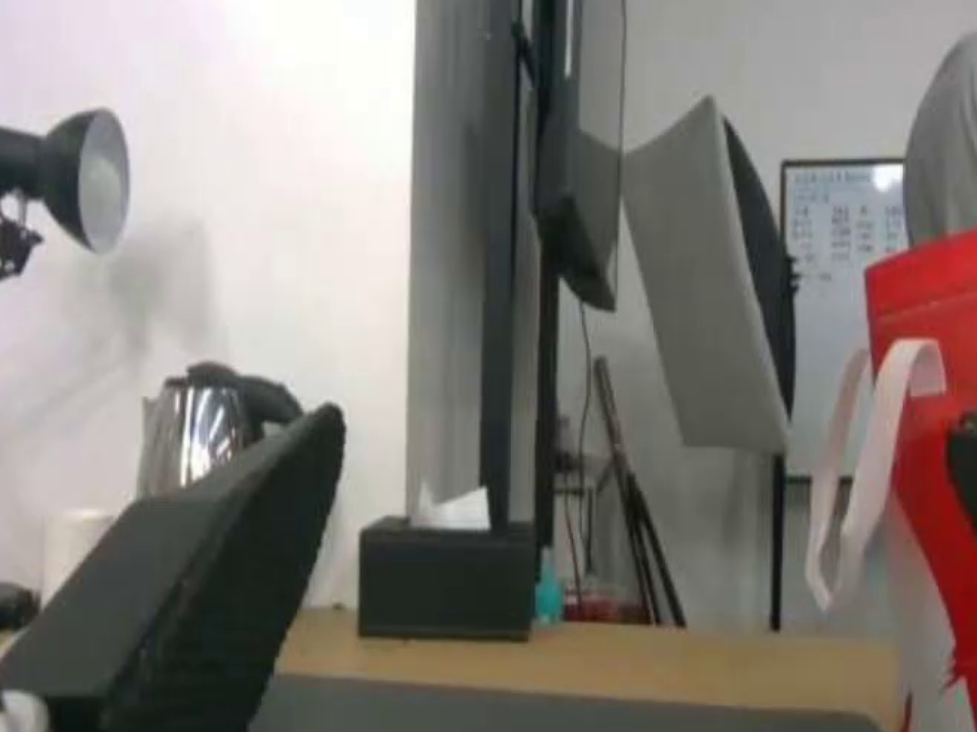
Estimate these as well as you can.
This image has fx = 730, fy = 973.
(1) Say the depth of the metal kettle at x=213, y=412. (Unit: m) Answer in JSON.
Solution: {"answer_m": 0.858}
